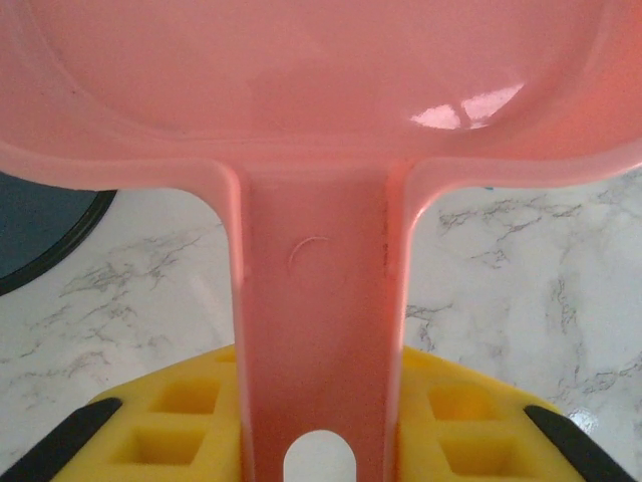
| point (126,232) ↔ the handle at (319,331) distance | 26.8 centimeters. |
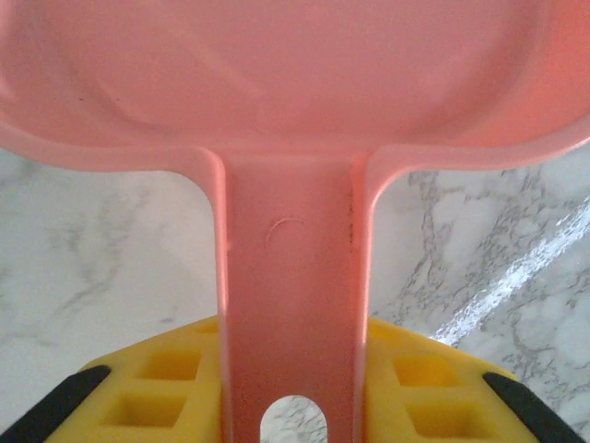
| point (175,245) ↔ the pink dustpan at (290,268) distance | 12.3 centimeters. |
